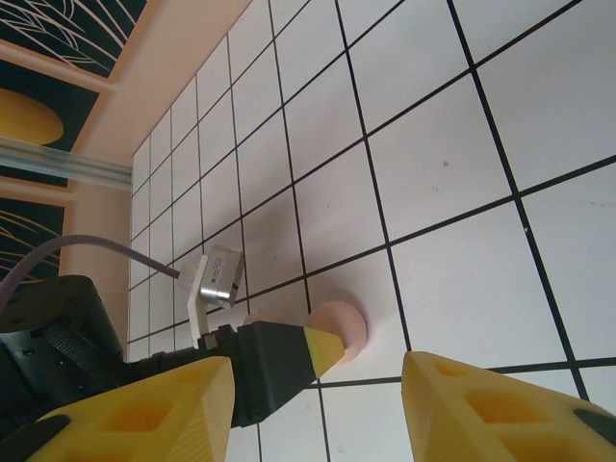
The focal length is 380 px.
Question: Between the point at (x=86, y=149) and the point at (x=239, y=371), which is nearer the lens? Reply in plain English.
Answer: The point at (x=239, y=371), by the look of it.

Question: How far into the scene is the point at (x=68, y=322), counting from the camera? Reply in plain English.
Answer: It's about 21.0 cm away.

Question: Which sits closer to the camera, the point at (x=48, y=298) or the point at (x=150, y=408), in this frame? Reply in plain English.
Answer: Should be the point at (x=150, y=408).

Question: For this image, is the point at (x=446, y=205) less than 10 cm away from the camera?
Answer: no

Question: The point at (x=68, y=322) and the point at (x=48, y=298): distance? Reply in plain English.
Answer: Looks like 2.4 cm.

